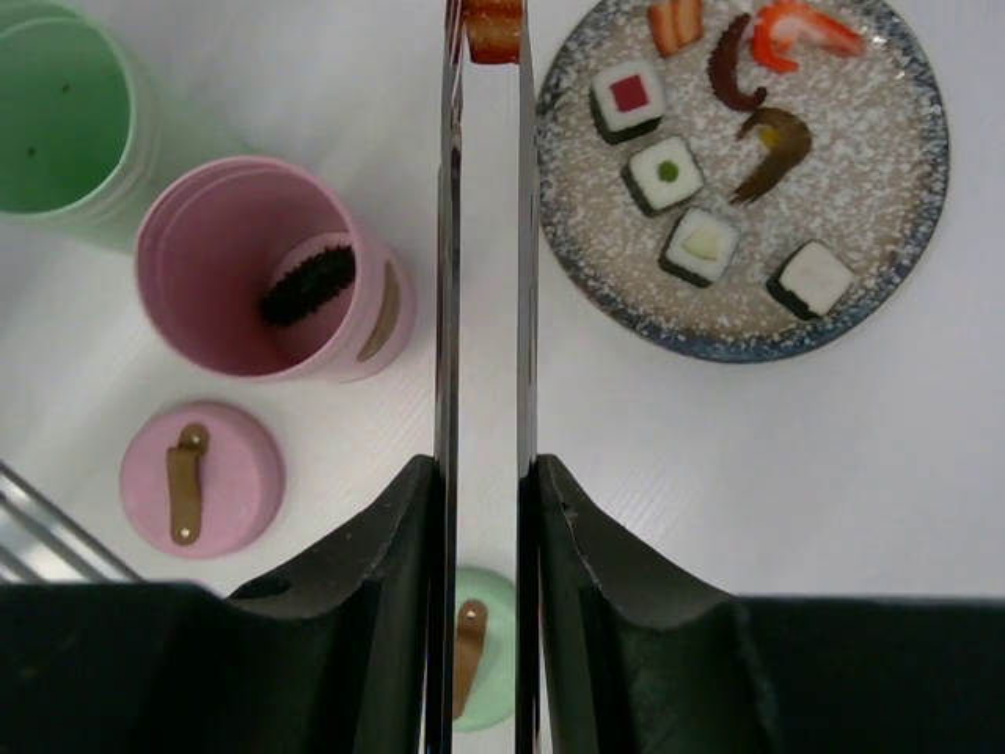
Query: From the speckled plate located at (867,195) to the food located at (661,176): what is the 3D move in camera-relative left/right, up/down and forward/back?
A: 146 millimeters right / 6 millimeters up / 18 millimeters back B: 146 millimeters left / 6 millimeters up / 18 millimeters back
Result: B
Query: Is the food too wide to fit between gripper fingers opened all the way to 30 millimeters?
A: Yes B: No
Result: A
